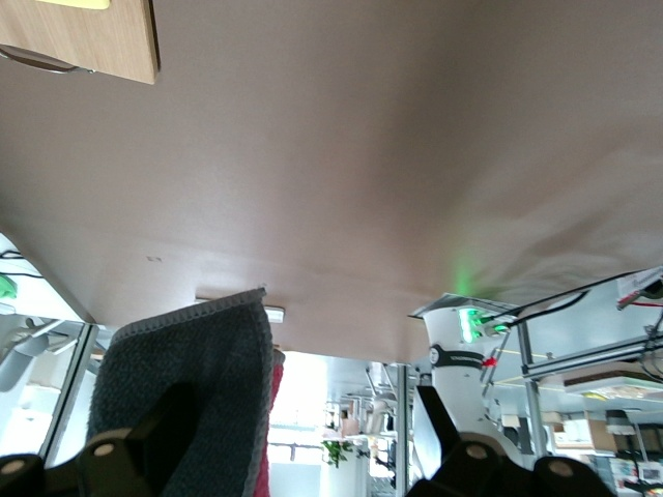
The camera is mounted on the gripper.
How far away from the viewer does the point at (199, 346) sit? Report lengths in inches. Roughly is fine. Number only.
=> 6
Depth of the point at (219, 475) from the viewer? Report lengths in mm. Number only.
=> 139
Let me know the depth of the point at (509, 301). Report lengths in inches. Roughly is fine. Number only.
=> 37
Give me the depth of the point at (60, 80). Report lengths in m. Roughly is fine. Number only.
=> 0.44
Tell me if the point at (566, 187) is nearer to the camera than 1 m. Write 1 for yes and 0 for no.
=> 1
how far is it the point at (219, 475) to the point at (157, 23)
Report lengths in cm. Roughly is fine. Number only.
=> 39
